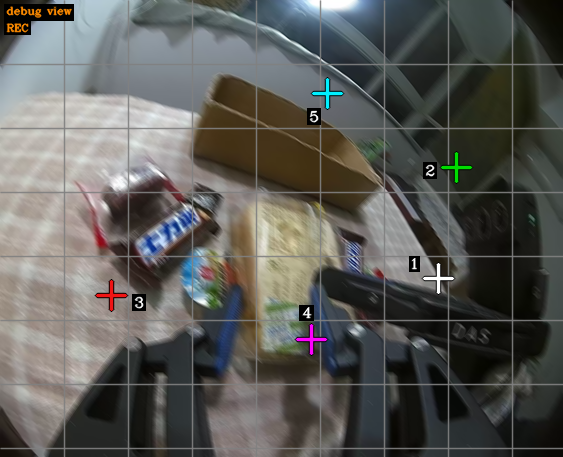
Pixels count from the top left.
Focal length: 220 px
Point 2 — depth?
~117.8 cm
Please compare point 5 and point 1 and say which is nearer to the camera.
point 1
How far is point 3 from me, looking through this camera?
~9.5 cm
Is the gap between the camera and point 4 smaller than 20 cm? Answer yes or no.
yes
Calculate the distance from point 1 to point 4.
~42.1 cm
